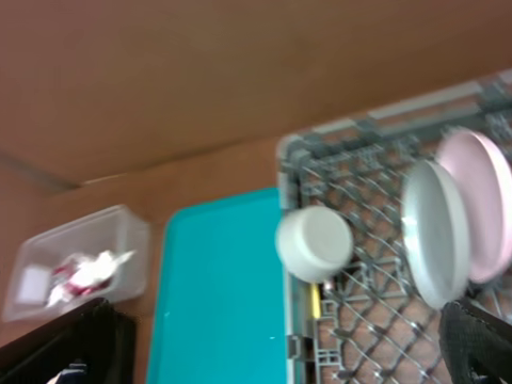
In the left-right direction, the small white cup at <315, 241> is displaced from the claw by fifty-one millimetres to the right.
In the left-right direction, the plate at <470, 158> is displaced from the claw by two hundred thirty-nine millimetres to the right.
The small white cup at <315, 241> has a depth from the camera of four hundred ninety-three millimetres.
